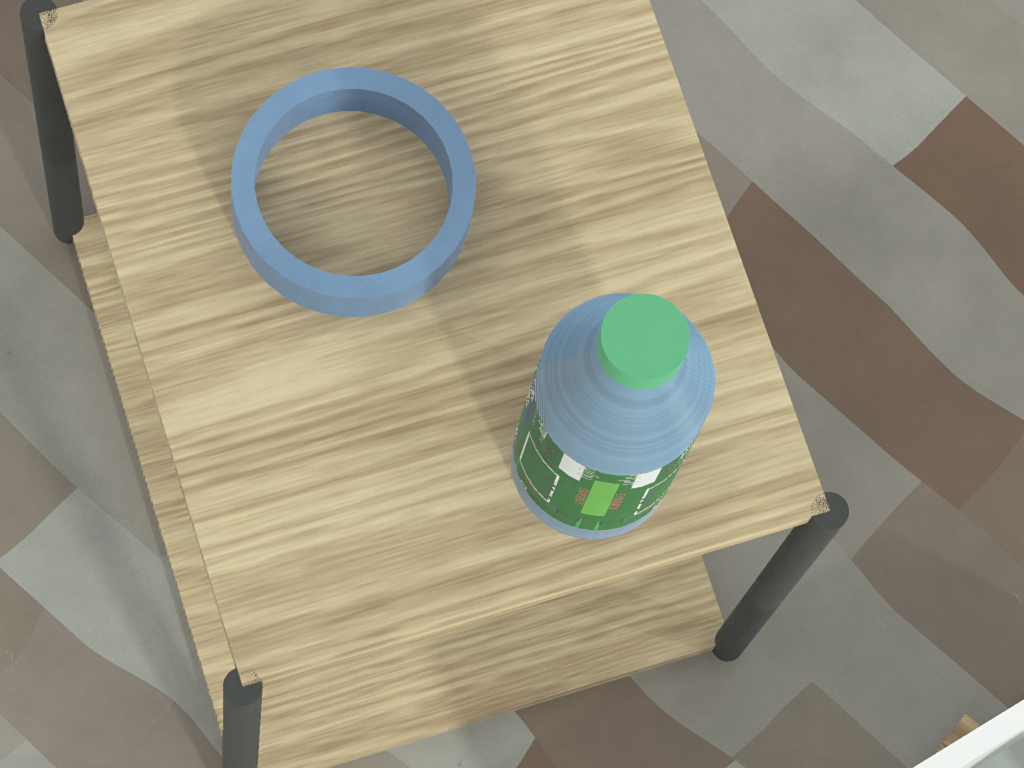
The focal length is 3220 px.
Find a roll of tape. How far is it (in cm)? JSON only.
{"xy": [368, 99], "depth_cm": 125.2}
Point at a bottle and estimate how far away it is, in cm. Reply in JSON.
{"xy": [611, 414], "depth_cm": 110.1}
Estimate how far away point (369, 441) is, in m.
1.229
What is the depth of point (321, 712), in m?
1.454
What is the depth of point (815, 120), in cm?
156.6
